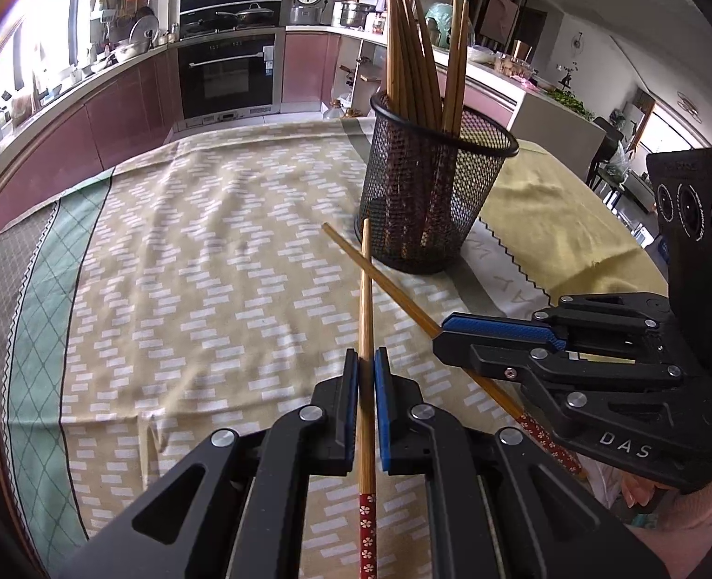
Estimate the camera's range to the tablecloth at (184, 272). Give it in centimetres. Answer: It's 16.1 centimetres away.
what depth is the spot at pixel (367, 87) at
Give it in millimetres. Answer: Somewhere near 1387 millimetres.
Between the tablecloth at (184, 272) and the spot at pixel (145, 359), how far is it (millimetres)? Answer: 62 millimetres
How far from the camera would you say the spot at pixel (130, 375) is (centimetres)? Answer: Close to 11.6 centimetres.
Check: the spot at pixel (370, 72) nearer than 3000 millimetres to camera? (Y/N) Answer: Y.
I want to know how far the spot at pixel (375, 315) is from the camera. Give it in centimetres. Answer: The camera is 16.4 centimetres from the spot at pixel (375, 315).
